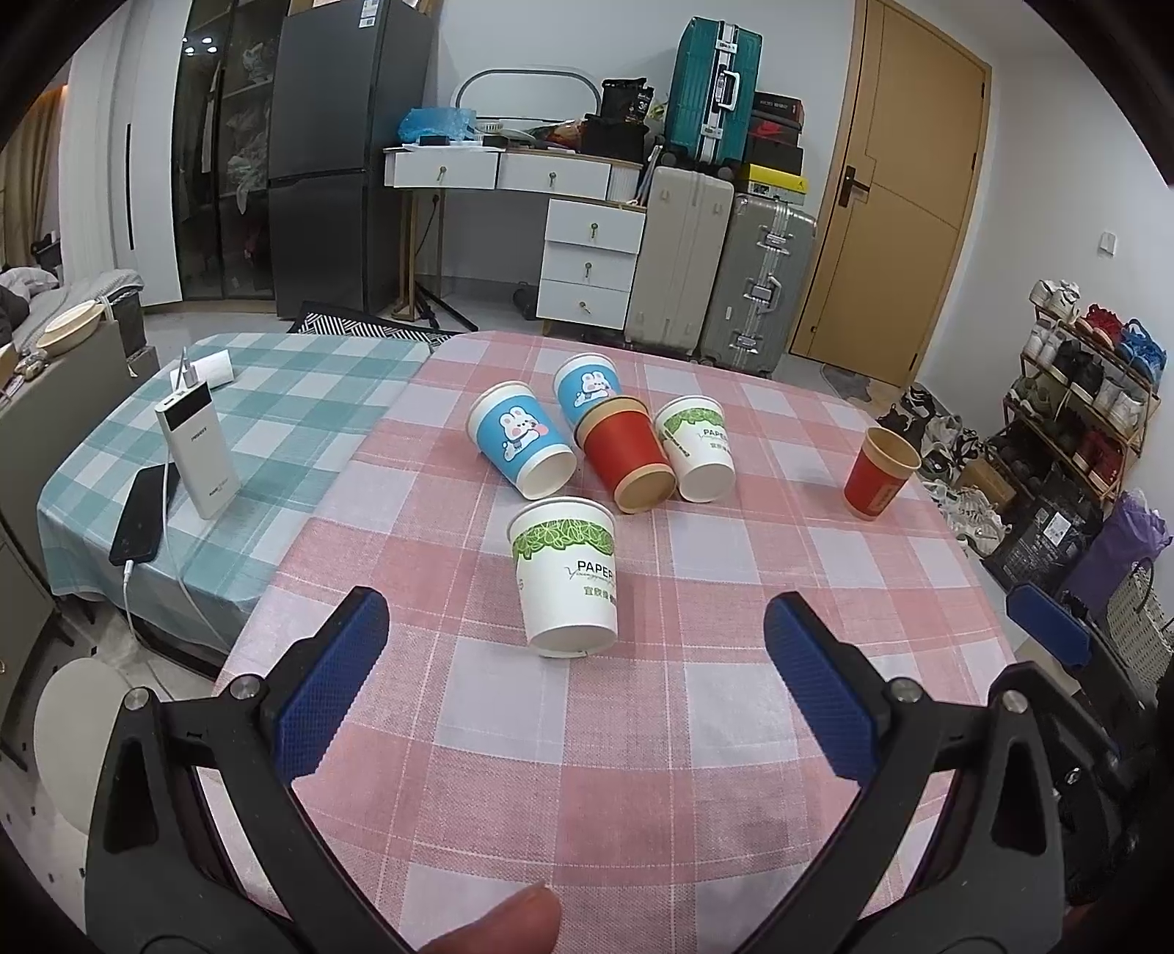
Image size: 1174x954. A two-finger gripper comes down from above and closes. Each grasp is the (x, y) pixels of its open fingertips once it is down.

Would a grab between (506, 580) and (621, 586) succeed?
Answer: Yes

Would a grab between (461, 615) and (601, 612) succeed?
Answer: No

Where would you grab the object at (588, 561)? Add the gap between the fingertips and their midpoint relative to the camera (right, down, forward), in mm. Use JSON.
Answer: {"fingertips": [[500, 580], [627, 580]], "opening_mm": 81, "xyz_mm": [-7, 73, 276]}

